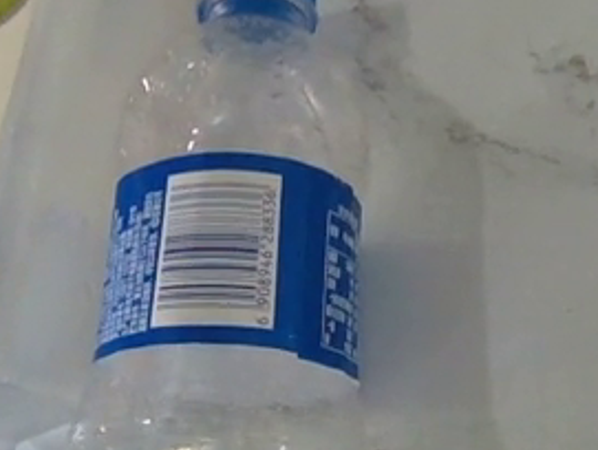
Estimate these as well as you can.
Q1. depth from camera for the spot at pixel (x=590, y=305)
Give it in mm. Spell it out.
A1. One hundred ninety-seven millimetres.

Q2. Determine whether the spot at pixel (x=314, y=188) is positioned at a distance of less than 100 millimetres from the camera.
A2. No.

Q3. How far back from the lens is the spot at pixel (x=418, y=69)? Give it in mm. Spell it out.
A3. Two hundred thirty-five millimetres.

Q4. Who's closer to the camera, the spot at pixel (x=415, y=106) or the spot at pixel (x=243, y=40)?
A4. The spot at pixel (x=243, y=40).

